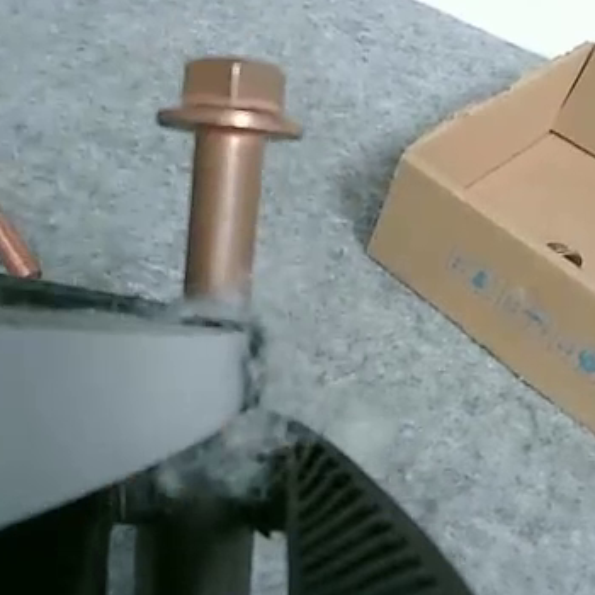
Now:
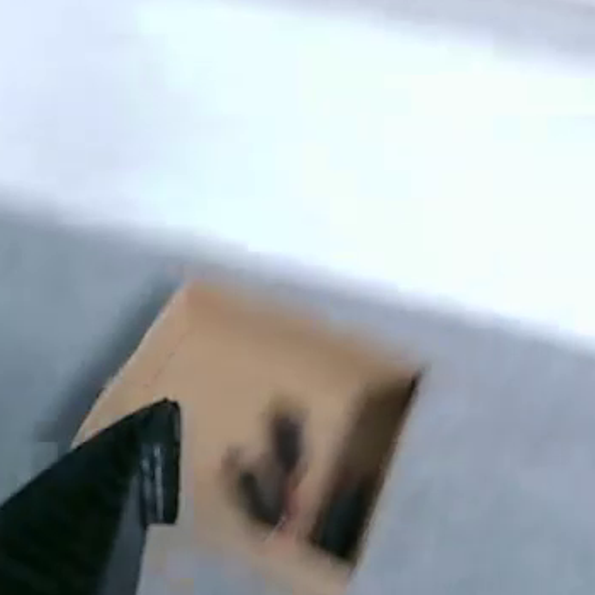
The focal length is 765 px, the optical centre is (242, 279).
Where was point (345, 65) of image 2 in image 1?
out of view
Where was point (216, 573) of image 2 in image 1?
[550, 386]
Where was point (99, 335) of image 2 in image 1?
[417, 106]
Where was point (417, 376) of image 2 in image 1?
out of view
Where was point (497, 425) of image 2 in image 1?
out of view
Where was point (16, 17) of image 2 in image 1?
out of view
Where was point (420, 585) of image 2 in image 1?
out of view
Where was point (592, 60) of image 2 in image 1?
out of view
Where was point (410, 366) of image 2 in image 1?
out of view
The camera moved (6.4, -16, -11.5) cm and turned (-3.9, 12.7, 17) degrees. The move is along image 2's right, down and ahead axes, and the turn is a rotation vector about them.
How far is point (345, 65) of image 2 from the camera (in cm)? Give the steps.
Match in image 1: out of view, so can't triangulate
Depth ≈ 45.0 cm
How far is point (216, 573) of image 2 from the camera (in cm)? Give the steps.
Match in image 1: (550, 386)
Lens distortion: small
With the camera's turn undone = (550, 386) rotated by (3.9, -12.7, -17) degrees = (377, 265)
Disparity in y = 265 - 573 = -308 px
Pixels from centre = 265 - 279 = -14 px
Depth = (focal length * move down - pixels from centre * move ahead) / disparity = (765 * (-16) - (-14) * (-11.5)) / (-308) = (-12240 - 161) / (-308) = -12401 / (-308) = 40.3 cm
